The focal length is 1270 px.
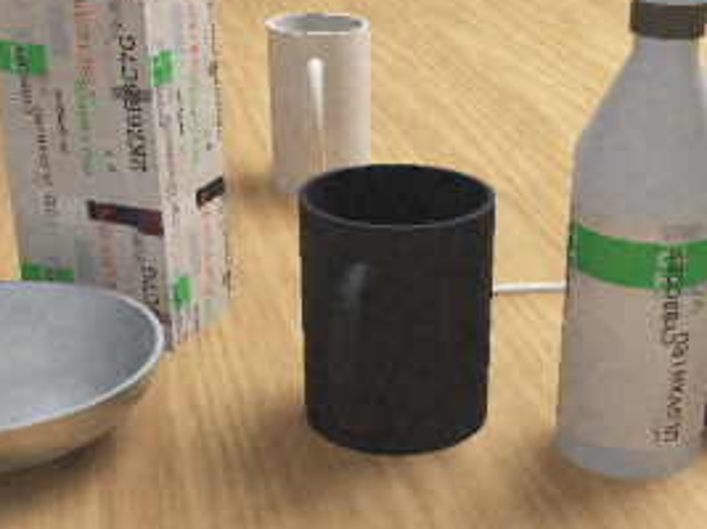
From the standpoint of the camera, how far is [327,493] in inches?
21.02

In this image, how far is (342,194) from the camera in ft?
1.95

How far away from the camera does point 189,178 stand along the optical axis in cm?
65.3

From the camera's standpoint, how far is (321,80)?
851 millimetres

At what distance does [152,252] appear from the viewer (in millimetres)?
644

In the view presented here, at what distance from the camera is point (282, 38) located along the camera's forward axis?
0.85 meters
